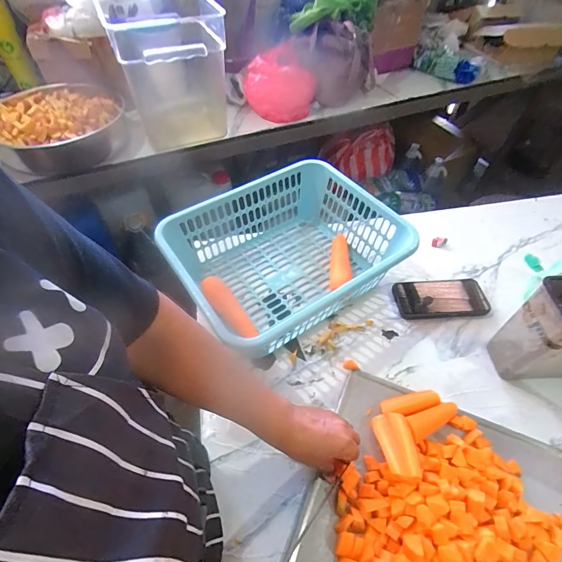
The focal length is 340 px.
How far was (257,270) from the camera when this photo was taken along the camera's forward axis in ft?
2.327

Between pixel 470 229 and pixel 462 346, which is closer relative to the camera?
pixel 462 346

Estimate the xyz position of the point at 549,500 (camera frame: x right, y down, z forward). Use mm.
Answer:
(353, 288, 449)

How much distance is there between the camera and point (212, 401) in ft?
1.205

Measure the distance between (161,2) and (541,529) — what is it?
1.461 metres

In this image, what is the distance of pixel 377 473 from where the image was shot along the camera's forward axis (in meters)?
0.470

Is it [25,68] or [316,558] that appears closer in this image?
[316,558]

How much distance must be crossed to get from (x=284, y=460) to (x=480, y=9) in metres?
2.136

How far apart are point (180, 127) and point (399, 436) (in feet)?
3.334

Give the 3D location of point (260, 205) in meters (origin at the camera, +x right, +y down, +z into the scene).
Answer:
(-0.043, -0.159, 0.723)

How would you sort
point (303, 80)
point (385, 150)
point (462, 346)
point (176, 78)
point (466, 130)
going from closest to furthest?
1. point (462, 346)
2. point (303, 80)
3. point (176, 78)
4. point (385, 150)
5. point (466, 130)

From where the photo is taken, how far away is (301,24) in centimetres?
121.7

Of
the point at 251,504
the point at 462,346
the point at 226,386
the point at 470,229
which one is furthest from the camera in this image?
the point at 470,229

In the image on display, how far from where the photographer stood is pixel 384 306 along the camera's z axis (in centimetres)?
66.2

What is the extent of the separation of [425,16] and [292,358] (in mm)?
1914

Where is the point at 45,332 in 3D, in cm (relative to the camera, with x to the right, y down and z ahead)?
(-12.5, 2.8, 18.1)

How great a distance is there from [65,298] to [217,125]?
3.201ft

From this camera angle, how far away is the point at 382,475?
466 millimetres

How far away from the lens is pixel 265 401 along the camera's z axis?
0.405 meters

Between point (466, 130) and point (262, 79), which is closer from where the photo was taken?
point (262, 79)

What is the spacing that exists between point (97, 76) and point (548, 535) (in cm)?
139.0

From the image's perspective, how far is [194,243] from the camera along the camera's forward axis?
670 mm

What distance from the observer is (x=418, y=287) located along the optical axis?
682 millimetres
